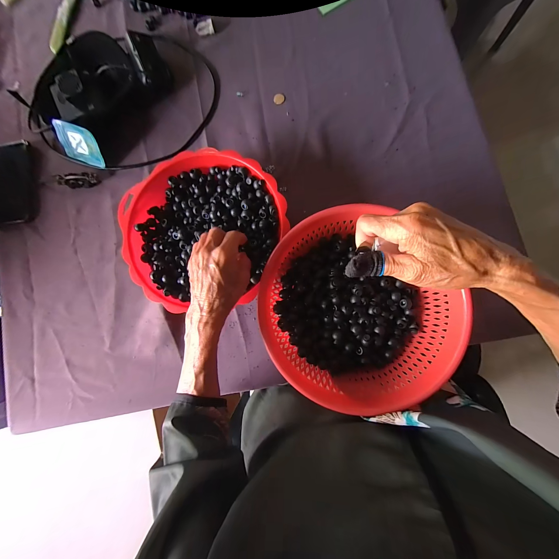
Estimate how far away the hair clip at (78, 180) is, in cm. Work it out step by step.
Edges: (56, 182), (100, 179)
Physical size ≈ 8.3 cm
Apparent size = √((100 − 56)² + (182 − 179)²) = 44 px
Focal length ≈ 240 px
Distance = focal length × physical size ÷ apparent size = 240 × 8.3 ÷ 44 = 45.3 cm
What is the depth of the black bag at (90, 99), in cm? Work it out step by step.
Edges: (42, 138), (149, 36)
Physical size ≈ 27.3 cm
Apparent size = √((149 − 42)² + (138 − 36)²) = 148 px
Distance = focal length × physical size ÷ apparent size = 240 × 27.3 ÷ 148 = 44.3 cm
